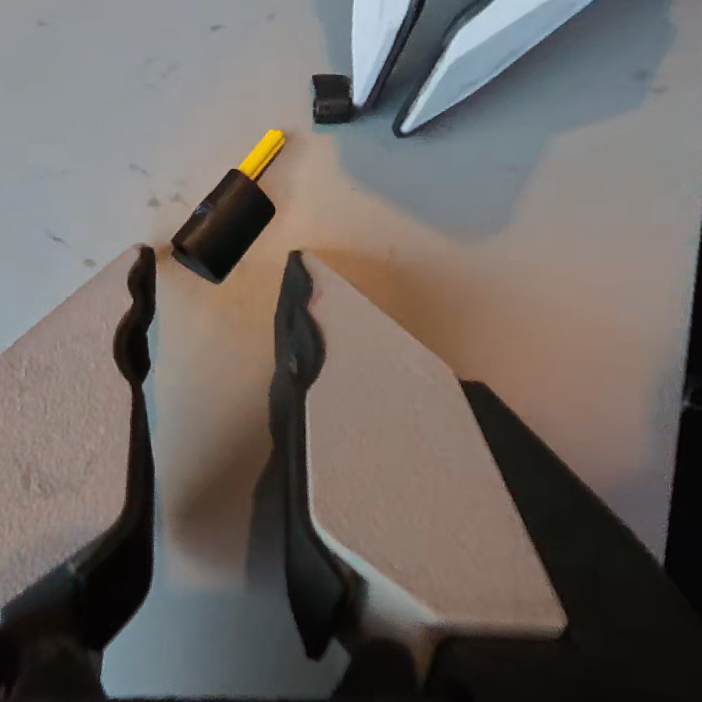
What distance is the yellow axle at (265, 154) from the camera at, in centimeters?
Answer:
about 15.1cm
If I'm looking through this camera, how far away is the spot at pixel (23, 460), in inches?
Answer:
about 2.9in
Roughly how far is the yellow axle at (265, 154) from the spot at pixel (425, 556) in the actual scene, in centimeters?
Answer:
about 10.9cm
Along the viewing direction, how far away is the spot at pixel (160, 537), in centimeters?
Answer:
about 13.9cm
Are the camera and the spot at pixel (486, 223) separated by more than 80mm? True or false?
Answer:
true
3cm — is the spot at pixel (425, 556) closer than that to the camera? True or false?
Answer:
false
